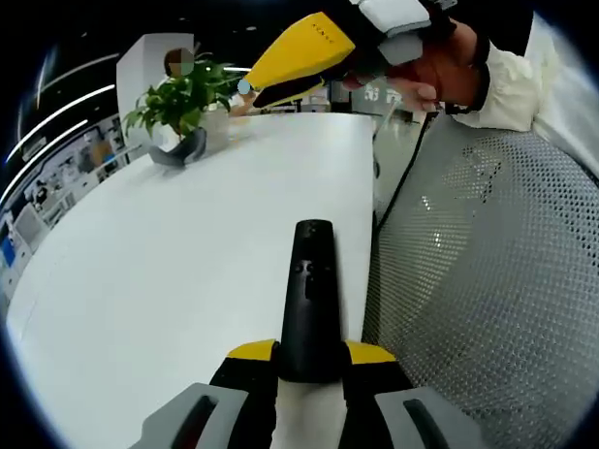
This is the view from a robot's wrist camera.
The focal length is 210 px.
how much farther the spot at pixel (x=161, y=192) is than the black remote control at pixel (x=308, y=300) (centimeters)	22.9
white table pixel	(x=167, y=280)
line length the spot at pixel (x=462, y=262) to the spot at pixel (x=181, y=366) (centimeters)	20.9
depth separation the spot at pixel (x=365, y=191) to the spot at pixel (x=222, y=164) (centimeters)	14.3
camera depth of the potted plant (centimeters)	42.4
